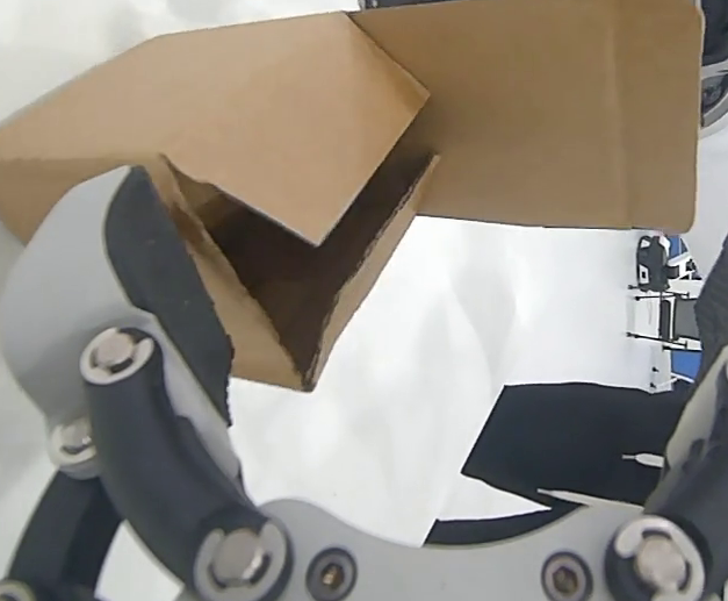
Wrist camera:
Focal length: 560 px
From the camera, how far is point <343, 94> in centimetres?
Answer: 14.4 centimeters
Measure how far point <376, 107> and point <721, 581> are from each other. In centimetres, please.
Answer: 12.5 centimeters
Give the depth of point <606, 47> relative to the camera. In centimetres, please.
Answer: 12.4 centimeters
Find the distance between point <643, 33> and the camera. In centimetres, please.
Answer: 11.8 centimeters
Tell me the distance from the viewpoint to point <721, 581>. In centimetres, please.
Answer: 6.2 centimeters
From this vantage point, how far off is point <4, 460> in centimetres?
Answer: 17.8 centimeters
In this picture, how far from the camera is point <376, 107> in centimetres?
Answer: 14.7 centimeters
